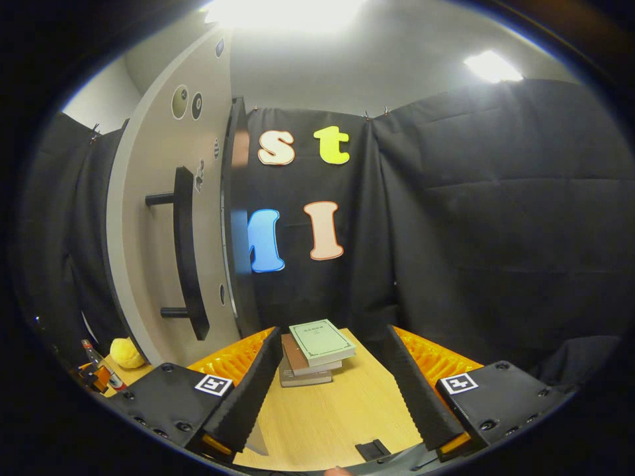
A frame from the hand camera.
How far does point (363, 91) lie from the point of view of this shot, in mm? 996 millimetres
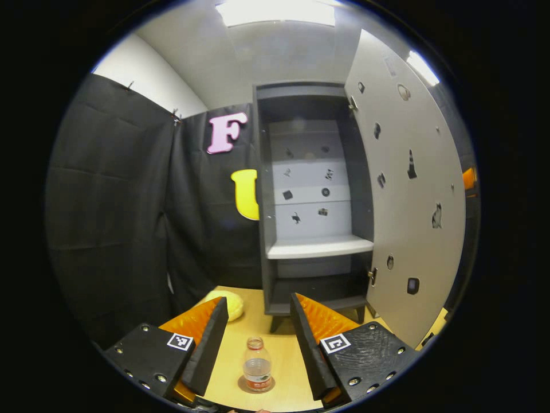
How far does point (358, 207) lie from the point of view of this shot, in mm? 640 millimetres
